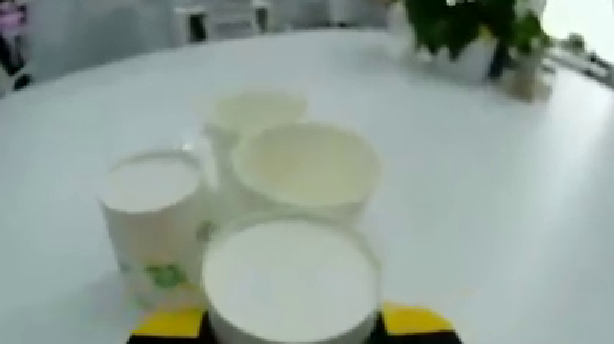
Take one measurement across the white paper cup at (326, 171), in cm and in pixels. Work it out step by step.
Real span: about 7.0 cm
Edges: (234, 162), (378, 177)
Span in the image = sqrt((378 - 234)^2 + (177 - 162)^2) = 145 px
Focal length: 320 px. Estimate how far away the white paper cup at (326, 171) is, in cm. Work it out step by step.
Depth = focal length * real span / span in the image = 320 * 7.0 / 145 = 15.4 cm
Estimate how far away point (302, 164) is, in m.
0.167
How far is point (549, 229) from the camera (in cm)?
22.5
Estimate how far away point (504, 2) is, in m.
0.467
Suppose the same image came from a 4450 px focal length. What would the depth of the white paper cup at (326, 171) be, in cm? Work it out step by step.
Depth = focal length * real span / span in the image = 4450 * 7.0 / 145 = 214.8 cm
